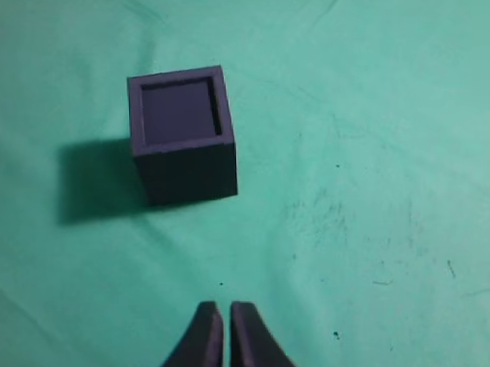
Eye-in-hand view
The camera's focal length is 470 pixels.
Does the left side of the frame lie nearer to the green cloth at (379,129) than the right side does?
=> No
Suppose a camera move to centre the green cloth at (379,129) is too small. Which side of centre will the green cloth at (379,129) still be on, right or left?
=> Right
